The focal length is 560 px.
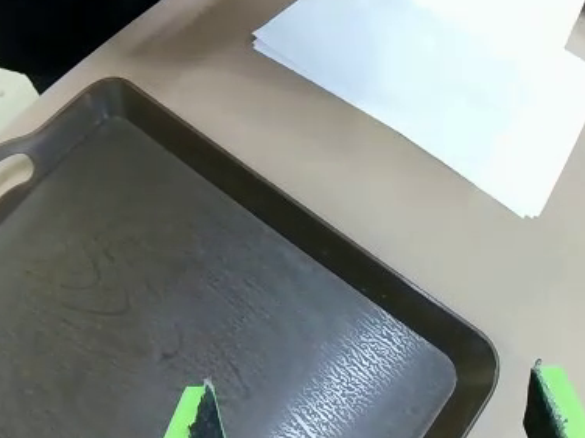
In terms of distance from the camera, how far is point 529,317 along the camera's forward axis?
0.393m

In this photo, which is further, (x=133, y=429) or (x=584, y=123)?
(x=584, y=123)

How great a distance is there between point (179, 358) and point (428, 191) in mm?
230

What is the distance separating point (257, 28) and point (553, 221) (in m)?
0.320

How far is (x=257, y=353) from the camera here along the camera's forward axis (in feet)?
1.221

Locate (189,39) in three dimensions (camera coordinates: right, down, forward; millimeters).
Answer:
(-99, -168, 506)

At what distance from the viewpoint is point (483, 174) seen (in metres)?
0.448

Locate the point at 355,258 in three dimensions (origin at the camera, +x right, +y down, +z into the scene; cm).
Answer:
(4.4, 2.8, 38.9)

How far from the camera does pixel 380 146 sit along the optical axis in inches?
18.01

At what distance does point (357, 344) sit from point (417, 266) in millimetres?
78

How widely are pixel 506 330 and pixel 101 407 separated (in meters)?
0.292

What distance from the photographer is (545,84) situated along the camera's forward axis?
49.9 cm

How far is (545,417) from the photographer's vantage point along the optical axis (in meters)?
0.111

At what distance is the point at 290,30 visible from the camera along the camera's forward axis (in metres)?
0.514

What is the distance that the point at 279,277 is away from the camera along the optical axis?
1.306 ft

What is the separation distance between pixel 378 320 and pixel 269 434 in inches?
4.28

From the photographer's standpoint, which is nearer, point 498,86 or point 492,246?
point 492,246

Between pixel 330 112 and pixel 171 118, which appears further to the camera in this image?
pixel 330 112

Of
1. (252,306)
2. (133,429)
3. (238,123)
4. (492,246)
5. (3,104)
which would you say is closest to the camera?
(133,429)

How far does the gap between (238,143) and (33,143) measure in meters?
0.170

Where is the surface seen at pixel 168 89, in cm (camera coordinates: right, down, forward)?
(-10.9, -11.3, 47.7)

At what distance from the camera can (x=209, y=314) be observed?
384mm

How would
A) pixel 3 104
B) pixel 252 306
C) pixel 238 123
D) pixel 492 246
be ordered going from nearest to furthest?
pixel 252 306, pixel 492 246, pixel 238 123, pixel 3 104
